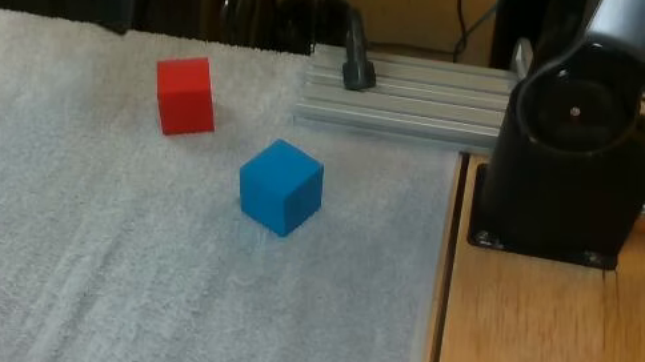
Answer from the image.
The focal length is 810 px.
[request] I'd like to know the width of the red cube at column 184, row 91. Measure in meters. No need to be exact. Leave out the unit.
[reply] 0.04
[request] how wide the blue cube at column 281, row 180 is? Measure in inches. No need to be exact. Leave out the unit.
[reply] 2
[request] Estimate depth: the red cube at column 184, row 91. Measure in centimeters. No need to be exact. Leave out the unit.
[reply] 56
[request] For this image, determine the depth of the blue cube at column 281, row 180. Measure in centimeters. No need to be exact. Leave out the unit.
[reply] 50
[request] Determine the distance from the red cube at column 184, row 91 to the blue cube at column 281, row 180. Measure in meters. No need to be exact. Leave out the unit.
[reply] 0.11
